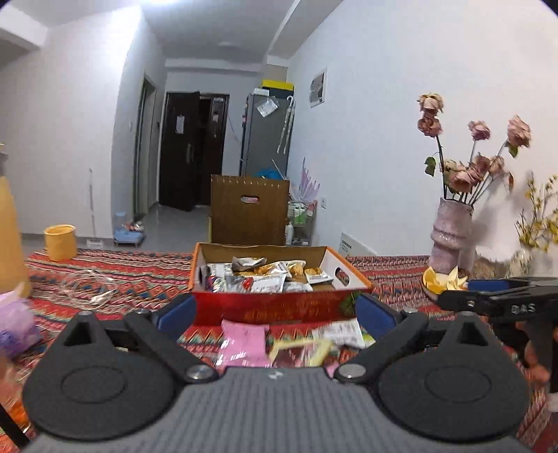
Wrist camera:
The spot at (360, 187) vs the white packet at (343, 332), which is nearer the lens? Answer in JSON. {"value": "white packet at (343, 332)"}
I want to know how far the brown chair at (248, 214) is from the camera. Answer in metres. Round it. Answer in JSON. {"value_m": 1.3}
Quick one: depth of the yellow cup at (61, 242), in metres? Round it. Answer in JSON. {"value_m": 0.5}
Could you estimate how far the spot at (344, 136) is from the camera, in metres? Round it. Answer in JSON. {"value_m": 1.8}
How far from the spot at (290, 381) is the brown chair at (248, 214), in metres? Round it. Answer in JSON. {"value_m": 1.3}
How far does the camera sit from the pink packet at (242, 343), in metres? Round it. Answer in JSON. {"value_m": 0.4}
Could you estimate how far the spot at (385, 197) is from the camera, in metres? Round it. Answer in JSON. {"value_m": 1.3}
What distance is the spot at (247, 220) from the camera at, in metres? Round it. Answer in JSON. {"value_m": 1.3}
